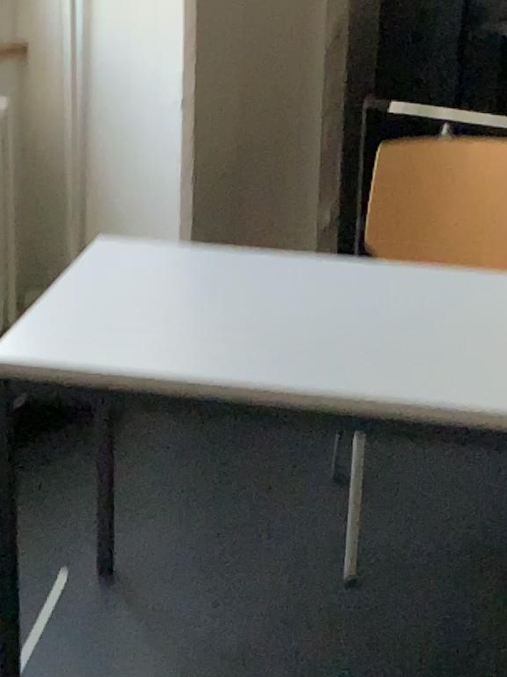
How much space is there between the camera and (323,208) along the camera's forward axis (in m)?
3.92

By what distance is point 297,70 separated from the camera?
12.1 ft

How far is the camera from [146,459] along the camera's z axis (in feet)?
10.9

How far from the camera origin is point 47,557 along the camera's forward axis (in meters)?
2.91

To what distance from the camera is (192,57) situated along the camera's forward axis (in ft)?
11.0

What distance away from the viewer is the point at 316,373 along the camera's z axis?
209 cm

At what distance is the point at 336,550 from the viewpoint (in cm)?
299

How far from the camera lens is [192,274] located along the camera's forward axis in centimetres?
243

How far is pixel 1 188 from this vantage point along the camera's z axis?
3443mm
